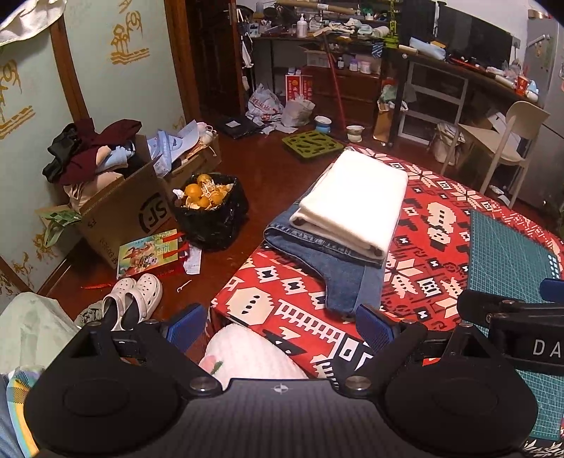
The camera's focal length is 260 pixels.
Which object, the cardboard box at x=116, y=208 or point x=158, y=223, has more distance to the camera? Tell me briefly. Looks like point x=158, y=223.
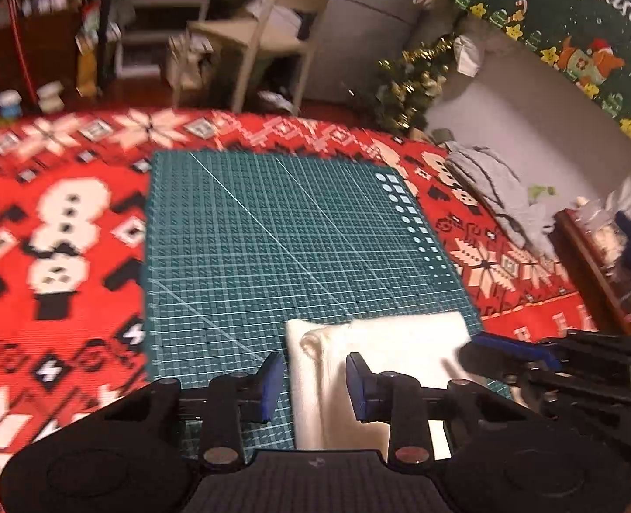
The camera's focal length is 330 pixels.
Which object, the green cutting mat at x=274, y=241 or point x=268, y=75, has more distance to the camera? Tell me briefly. Looks like point x=268, y=75.
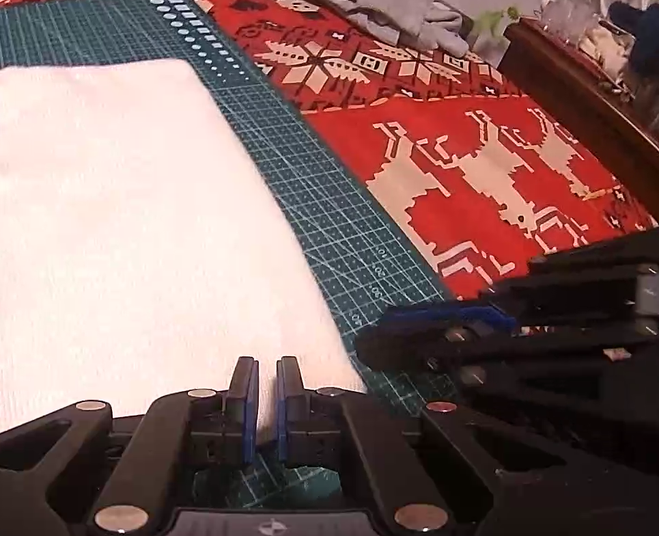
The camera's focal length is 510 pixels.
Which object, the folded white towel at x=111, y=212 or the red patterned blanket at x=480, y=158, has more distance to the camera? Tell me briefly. Looks like the red patterned blanket.
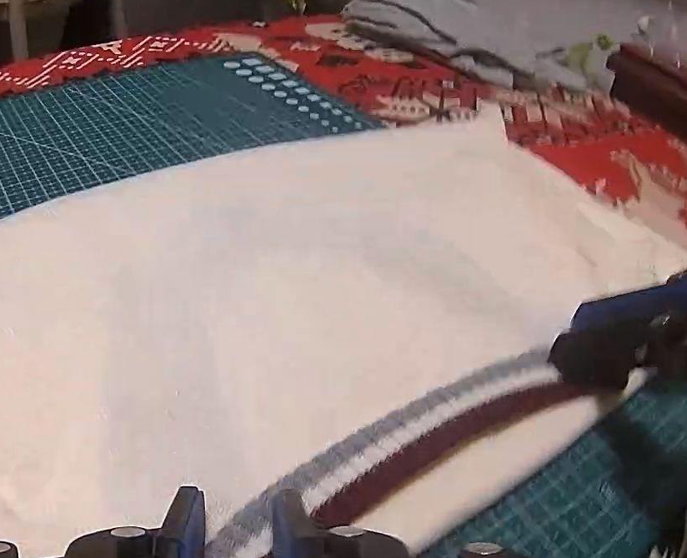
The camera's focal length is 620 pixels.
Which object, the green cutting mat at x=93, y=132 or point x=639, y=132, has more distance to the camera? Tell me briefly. Looks like point x=639, y=132.
